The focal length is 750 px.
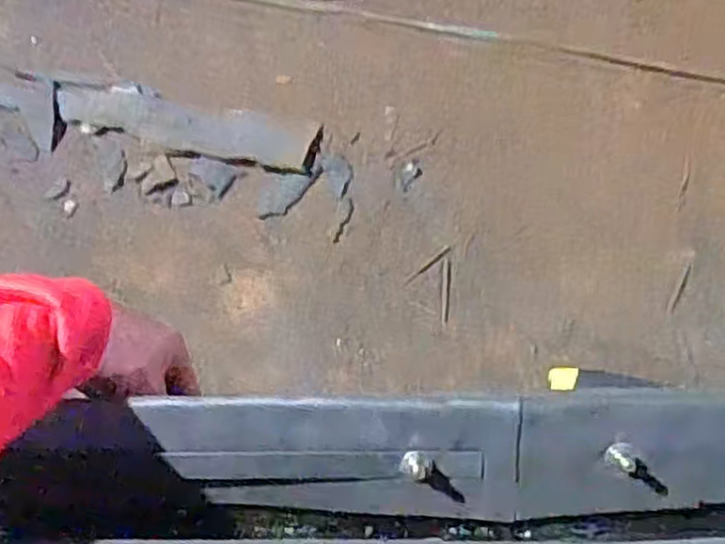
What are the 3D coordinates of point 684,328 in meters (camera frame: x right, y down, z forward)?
(0.300, 0.054, 0.731)

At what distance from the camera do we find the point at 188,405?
0.380 meters

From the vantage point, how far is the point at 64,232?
2.434ft

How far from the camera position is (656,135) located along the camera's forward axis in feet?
2.663

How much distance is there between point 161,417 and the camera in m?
0.379

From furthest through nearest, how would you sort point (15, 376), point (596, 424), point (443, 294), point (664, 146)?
1. point (664, 146)
2. point (443, 294)
3. point (596, 424)
4. point (15, 376)

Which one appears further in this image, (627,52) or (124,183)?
(627,52)

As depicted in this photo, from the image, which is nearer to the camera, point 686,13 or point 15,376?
point 15,376

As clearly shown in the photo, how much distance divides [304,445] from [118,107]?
0.523 m

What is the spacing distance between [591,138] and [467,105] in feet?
0.434

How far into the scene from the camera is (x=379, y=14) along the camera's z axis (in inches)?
32.83

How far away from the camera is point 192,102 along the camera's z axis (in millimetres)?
790

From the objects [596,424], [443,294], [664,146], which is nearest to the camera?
[596,424]

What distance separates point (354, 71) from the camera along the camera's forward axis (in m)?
0.807

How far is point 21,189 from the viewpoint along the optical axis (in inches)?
29.46

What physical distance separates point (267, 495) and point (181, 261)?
0.381m

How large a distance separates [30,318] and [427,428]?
0.208 meters

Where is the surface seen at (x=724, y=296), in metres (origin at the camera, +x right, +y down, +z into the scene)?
(0.342, 0.024, 0.742)

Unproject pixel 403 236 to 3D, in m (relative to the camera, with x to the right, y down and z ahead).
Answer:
(0.040, -0.035, 0.748)

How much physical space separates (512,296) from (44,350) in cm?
48.0

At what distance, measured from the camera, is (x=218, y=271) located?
2.387 ft

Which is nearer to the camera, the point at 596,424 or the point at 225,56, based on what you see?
the point at 596,424

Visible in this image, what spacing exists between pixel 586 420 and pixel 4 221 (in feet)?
1.983
